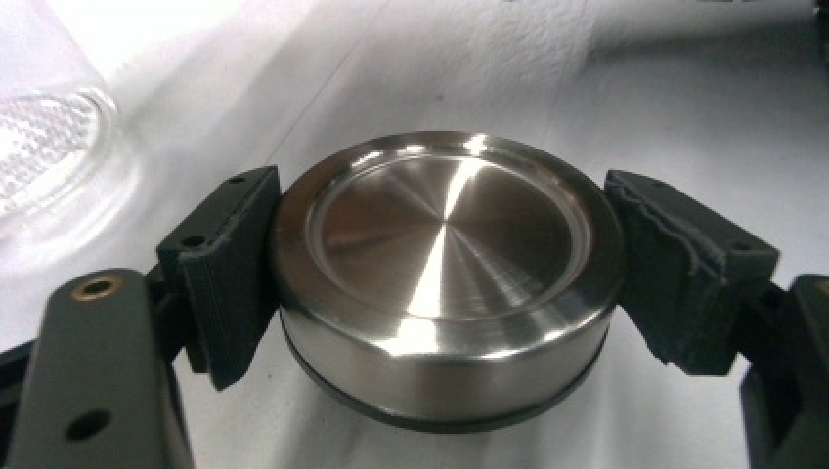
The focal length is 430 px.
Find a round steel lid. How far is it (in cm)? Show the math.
Position in the image: (444, 264)
Edges: (278, 281), (620, 281)
Size in the image = 620 - 278 = 342 px
Physical size: about 6.3 cm
Distance = focal length * physical size / size in the image = 430 * 6.3 / 342 = 7.9 cm
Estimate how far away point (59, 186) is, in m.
0.15
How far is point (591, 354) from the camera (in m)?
0.08
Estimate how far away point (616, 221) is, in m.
0.09
